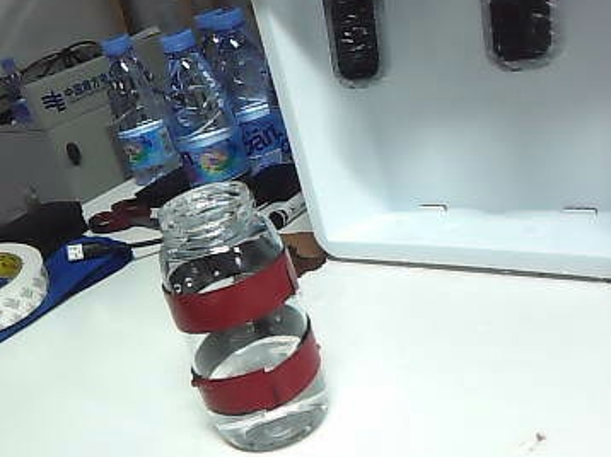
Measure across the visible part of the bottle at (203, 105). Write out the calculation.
Real span ≈ 5.6 cm
Edge pixels: (171, 116), (225, 98)
Apparent span = √((225 - 171)² + (116 - 98)²) = 57 px
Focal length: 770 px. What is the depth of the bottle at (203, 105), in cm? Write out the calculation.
Depth = focal length × real span / apparent span = 770 × 5.6 / 57 = 75.6 cm
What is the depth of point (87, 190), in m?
2.128
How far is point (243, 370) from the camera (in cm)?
38.1
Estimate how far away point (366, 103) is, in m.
0.532
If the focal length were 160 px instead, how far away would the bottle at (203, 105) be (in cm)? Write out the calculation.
Depth = focal length × real span / apparent span = 160 × 5.6 / 57 = 15.7 cm
